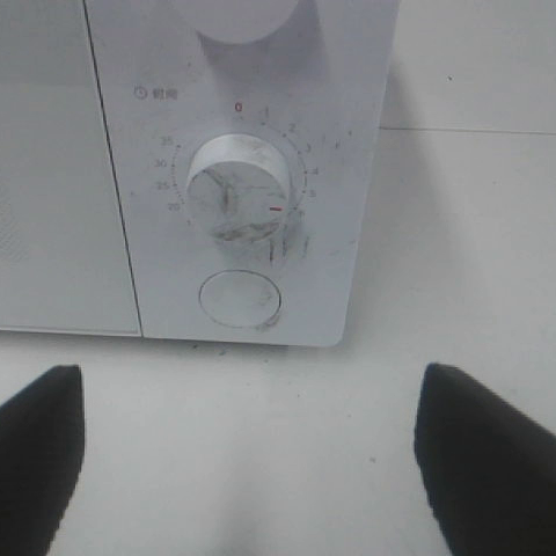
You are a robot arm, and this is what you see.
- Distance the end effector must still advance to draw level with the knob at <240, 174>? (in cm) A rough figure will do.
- Looks like 9 cm.
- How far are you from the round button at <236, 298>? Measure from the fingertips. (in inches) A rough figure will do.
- Estimated at 5 in.
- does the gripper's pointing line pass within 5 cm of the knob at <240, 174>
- Yes.
